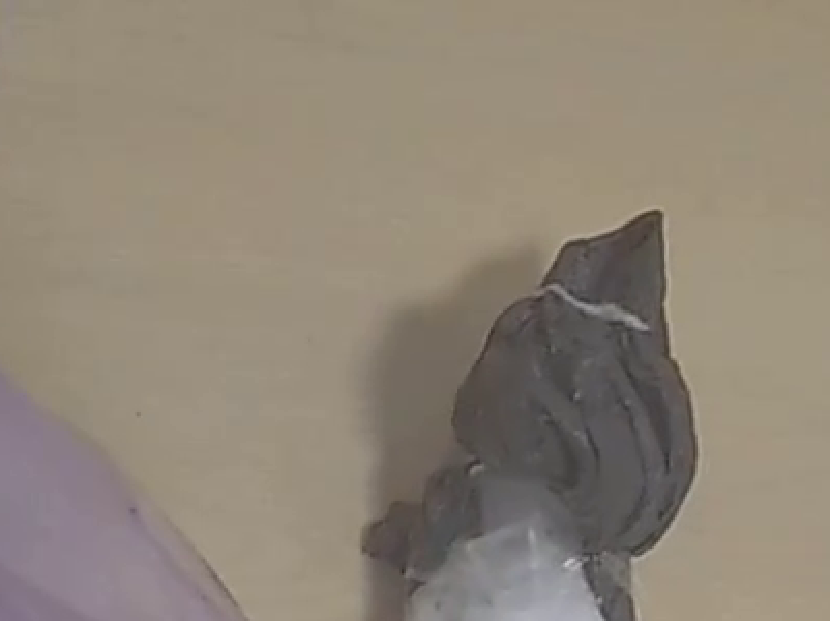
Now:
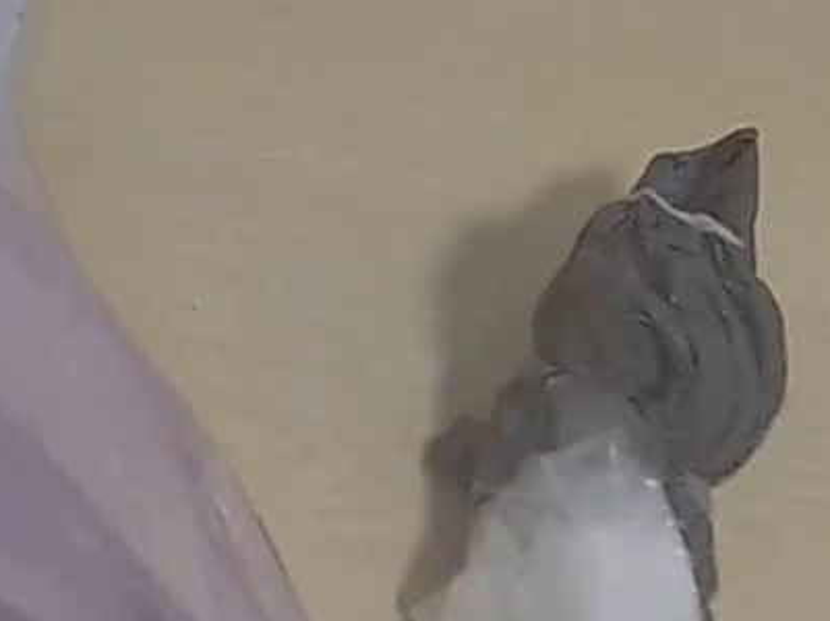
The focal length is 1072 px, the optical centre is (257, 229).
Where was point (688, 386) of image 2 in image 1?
[593, 476]
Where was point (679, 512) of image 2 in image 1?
[598, 588]
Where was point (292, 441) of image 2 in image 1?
[237, 535]
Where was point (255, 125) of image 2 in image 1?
[187, 229]
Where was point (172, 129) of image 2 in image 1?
[108, 239]
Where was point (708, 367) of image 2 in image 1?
[611, 458]
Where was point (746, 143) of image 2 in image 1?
[651, 225]
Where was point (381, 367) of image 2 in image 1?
[318, 458]
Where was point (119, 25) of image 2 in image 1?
[52, 140]
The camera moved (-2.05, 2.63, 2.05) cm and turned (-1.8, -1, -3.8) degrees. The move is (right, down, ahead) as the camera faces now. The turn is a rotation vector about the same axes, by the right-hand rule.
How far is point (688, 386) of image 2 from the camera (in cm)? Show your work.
Match in image 1: (593, 476)
Lens distortion: too large to triangulate
Depth ≈ 29.4 cm
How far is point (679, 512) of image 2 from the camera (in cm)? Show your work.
Match in image 1: (598, 588)
Lens distortion: too large to triangulate
Depth ≈ 31.0 cm
